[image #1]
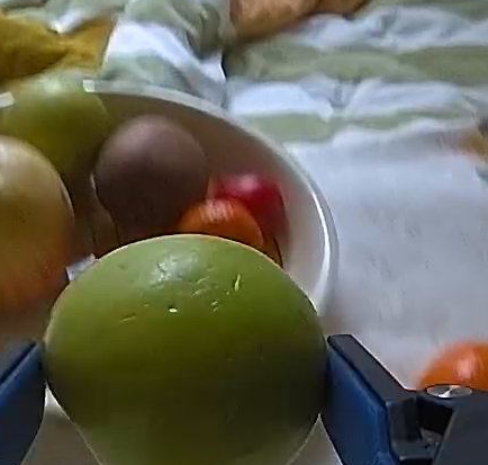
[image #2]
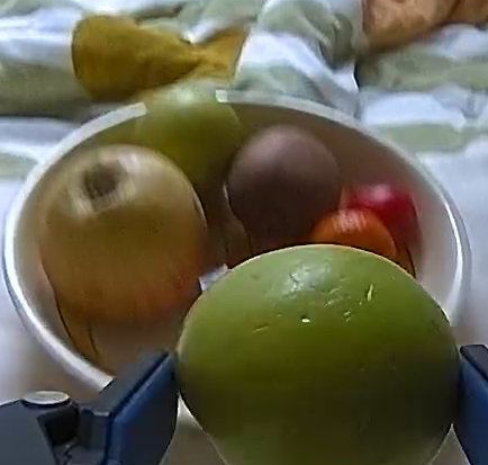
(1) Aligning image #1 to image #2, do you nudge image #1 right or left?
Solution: Right
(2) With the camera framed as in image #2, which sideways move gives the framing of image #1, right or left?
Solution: Right
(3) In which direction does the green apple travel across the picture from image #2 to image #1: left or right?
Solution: Left
